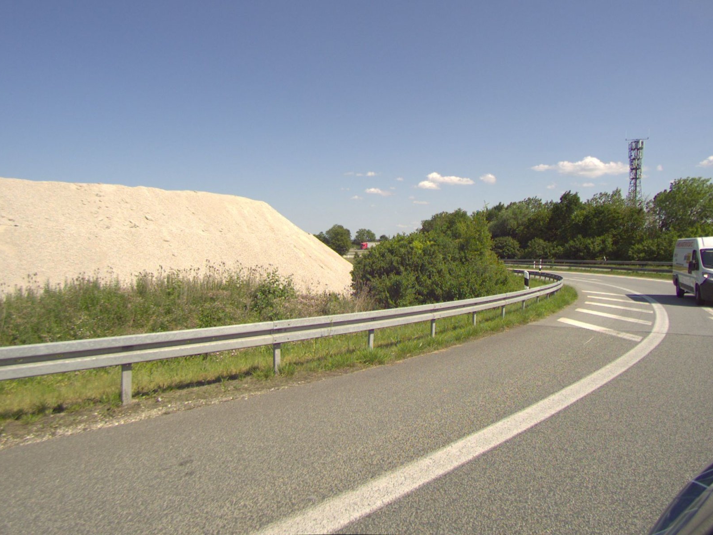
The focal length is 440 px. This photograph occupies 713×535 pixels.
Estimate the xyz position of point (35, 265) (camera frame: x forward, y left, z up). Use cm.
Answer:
(2421, 1782, 11)

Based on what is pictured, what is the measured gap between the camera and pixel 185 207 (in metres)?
35.0

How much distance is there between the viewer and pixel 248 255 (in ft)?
107

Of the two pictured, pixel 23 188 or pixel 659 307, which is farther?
pixel 23 188

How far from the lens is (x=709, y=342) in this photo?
336 inches

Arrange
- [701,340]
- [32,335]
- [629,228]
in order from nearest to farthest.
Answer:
[701,340], [32,335], [629,228]

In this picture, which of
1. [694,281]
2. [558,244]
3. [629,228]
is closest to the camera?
[694,281]

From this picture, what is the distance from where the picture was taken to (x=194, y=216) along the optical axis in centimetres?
3456

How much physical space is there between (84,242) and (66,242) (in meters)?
0.98

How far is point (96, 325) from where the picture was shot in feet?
42.5

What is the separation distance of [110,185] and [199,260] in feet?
32.6

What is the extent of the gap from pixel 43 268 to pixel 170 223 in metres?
9.54

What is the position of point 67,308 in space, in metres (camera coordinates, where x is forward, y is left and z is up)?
(13.48, 8.90, -1.20)

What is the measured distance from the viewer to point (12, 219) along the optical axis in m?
26.4

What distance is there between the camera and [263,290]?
674 inches

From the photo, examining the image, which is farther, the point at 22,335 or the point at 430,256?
the point at 430,256

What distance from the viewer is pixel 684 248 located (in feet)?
63.4

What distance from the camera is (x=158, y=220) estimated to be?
32.1 meters

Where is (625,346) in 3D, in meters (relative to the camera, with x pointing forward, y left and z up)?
(8.25, -4.95, -1.39)

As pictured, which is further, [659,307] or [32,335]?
[659,307]

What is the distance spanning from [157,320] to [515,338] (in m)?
10.4

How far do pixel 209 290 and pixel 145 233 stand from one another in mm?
16256

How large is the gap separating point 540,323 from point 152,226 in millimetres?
27917
